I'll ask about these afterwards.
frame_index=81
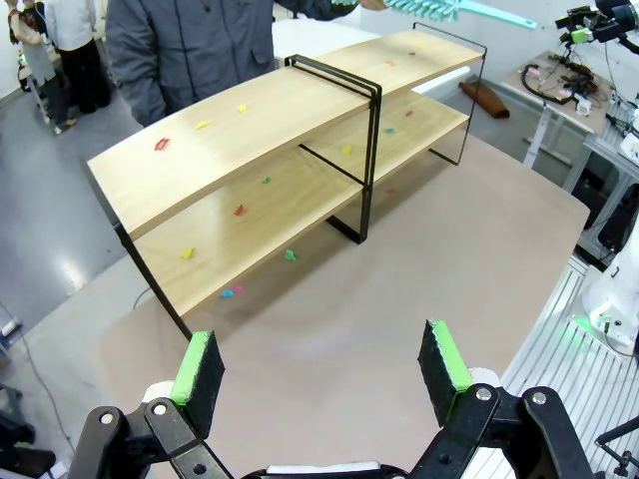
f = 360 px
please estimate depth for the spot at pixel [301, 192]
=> 652 millimetres
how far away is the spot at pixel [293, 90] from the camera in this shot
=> 538 millimetres
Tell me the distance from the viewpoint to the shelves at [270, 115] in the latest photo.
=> 493 millimetres
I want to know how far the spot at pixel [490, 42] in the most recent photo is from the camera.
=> 2872 millimetres
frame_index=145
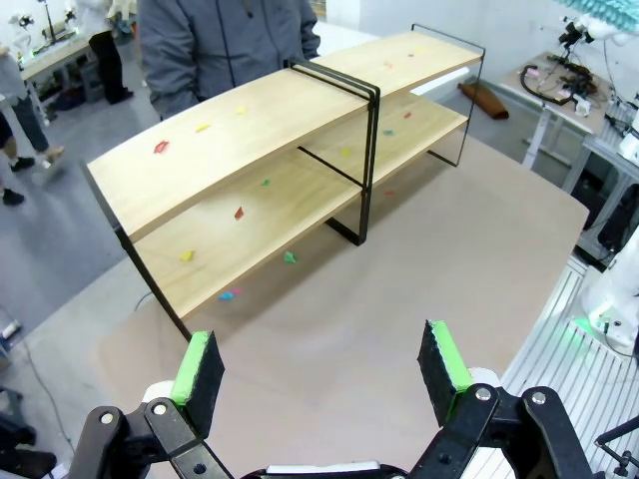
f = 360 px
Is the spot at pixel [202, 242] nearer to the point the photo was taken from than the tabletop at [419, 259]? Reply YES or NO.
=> YES
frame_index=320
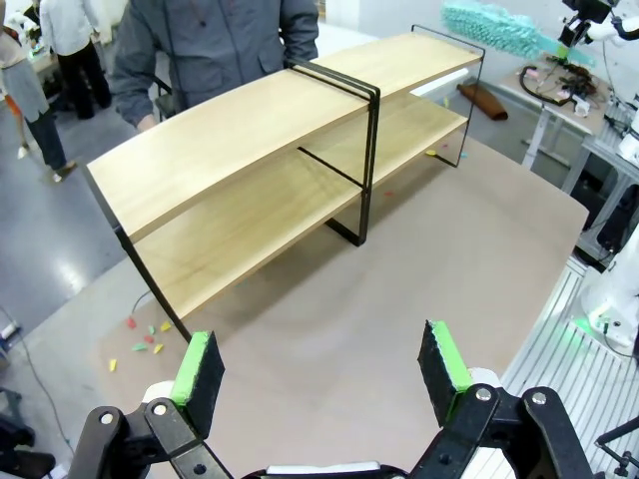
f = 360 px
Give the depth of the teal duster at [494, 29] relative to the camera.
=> 649 millimetres
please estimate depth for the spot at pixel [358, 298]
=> 700 millimetres
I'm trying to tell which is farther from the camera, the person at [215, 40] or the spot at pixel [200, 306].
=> The person at [215, 40]
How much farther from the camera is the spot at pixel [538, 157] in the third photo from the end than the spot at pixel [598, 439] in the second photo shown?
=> 2005 millimetres
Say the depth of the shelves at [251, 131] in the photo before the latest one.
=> 473 millimetres
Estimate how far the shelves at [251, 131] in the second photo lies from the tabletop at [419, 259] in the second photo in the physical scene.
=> 457 millimetres
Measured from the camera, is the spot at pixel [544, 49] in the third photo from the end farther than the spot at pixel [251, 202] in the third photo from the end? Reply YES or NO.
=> YES
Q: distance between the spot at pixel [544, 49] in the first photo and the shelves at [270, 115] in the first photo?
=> 3299 millimetres
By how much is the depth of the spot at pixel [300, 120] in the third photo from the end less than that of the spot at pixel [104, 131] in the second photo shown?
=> 2158 millimetres
